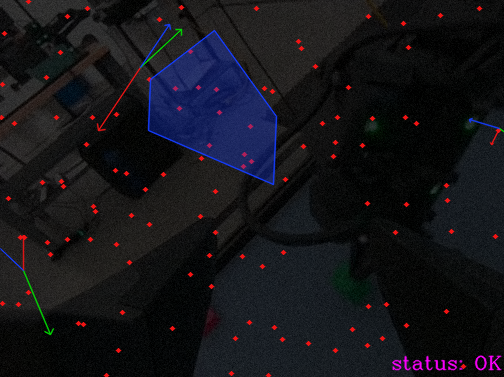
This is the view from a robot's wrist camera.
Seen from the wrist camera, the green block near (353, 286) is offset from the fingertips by 87 millimetres to the right.
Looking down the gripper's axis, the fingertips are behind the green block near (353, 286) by 235 millimetres.
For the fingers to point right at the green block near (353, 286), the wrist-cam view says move down.
